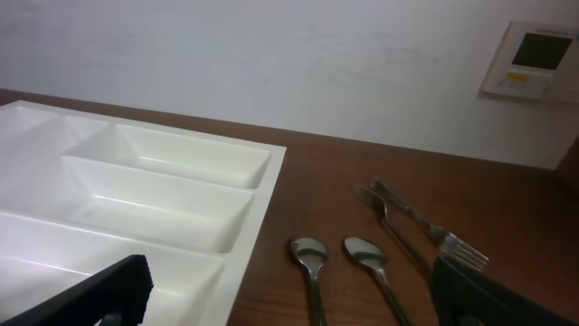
Along the viewing direction, how far away is point column 150, row 46? Answer in centimeters. Answer: 55.5 cm
Which has the larger depth value, point column 174, row 286 or point column 289, row 67? Answer: Point column 289, row 67
Compute the norm of the vector from point column 319, row 298 to point column 174, row 286. Answer in centimeters. Answer: 13.7 cm
depth from camera for point column 319, row 298
Answer in centimeters. Answer: 28.3 cm
So how far away from us is point column 101, row 92 in this picture? Answer in centimeters. Answer: 60.7 cm
Work out how far point column 369, row 73 is from the camera's viewpoint. Answer in centimeters. Answer: 55.3 cm
In this picture, how far from the camera is point column 500, row 186? Answer in centimeters. Answer: 53.4 cm
